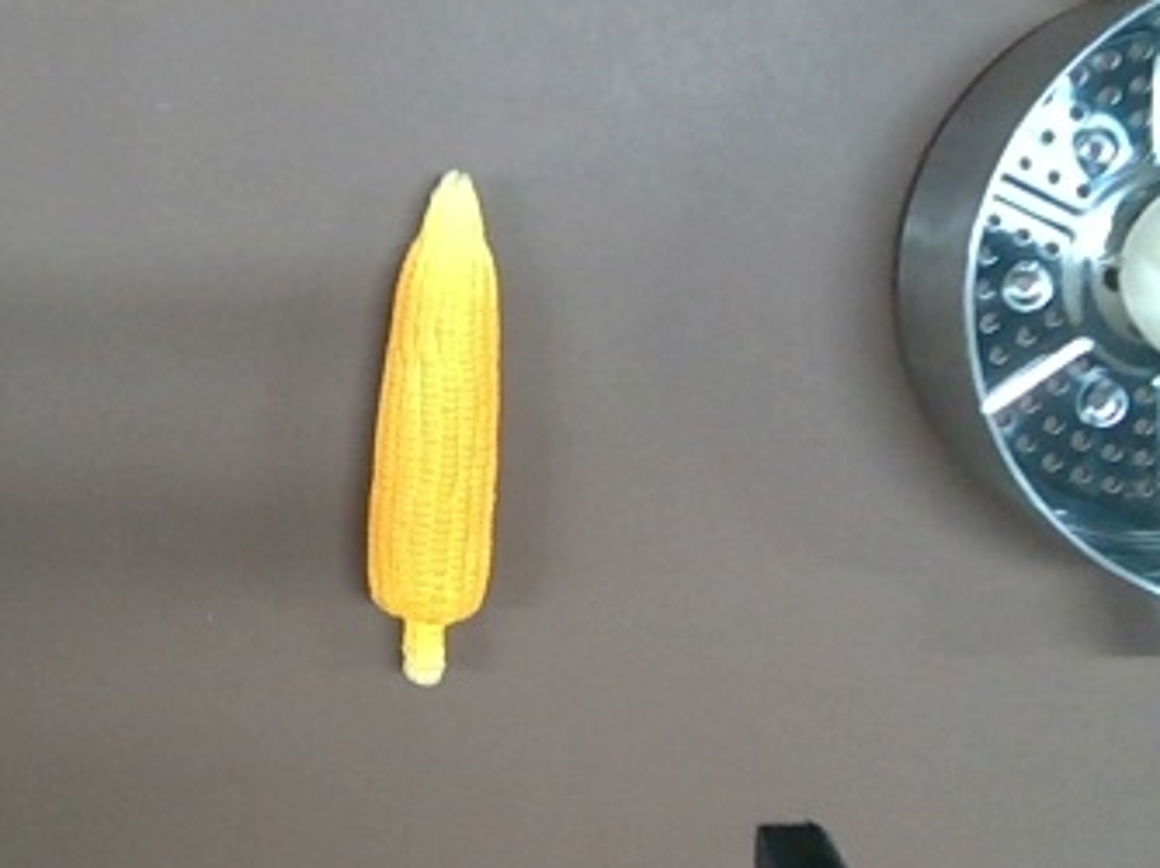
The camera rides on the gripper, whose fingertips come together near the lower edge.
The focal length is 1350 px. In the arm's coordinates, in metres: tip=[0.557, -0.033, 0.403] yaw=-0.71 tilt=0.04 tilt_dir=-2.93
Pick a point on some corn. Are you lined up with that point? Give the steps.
Corn: at (432, 494)
Spot straight below the gripper: (437, 377)
Error right in the picture ≈ -0.002 m
Error up in the picture ≈ -0.047 m
Picture right, in the arm's axes = (cos(yaw), sin(yaw)) = (cos(-0.71), sin(-0.71)) = (0.758, -0.652)
Picture up, in the arm's axes = (-sin(yaw), cos(yaw)) = (0.652, 0.758)
Move = error right * picture right + error up * picture up = -0.002 * (0.758, -0.652) + (-0.047) * (0.652, 0.758) = (-0.032, -0.034) m
Goal = tip + move = (0.557, -0.033) + (-0.032, -0.034) = (0.525, -0.067) m
Length of the move = sqrt((-0.032)^2 + (-0.034)^2) = 0.047 m
Lined up (within 0.02 m)? 0.047 >= 0.02, so no
